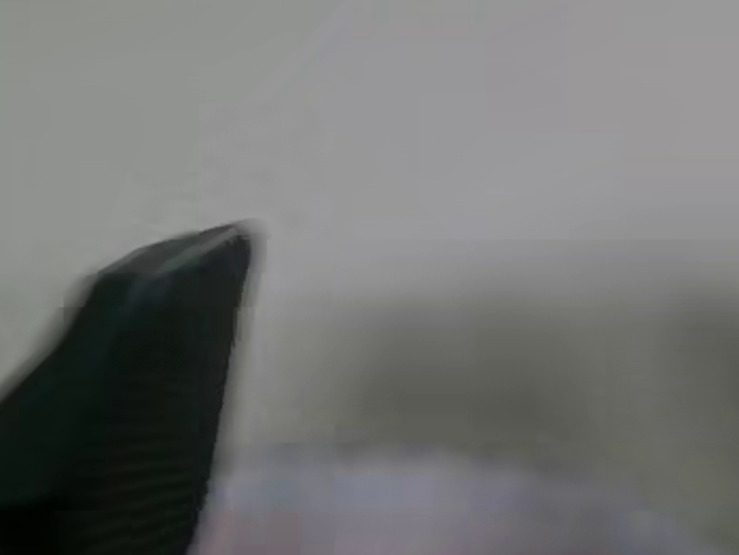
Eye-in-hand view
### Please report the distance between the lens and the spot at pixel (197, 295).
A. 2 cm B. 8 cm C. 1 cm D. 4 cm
B. 8 cm

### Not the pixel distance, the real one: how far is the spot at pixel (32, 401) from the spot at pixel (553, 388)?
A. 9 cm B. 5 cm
A. 9 cm

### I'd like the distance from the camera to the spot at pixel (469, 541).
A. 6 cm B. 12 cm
B. 12 cm

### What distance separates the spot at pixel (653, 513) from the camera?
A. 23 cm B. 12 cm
B. 12 cm

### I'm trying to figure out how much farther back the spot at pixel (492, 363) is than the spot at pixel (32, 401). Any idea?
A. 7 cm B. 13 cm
A. 7 cm

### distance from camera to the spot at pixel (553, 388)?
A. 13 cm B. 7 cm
A. 13 cm

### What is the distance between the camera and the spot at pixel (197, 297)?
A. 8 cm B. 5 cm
A. 8 cm

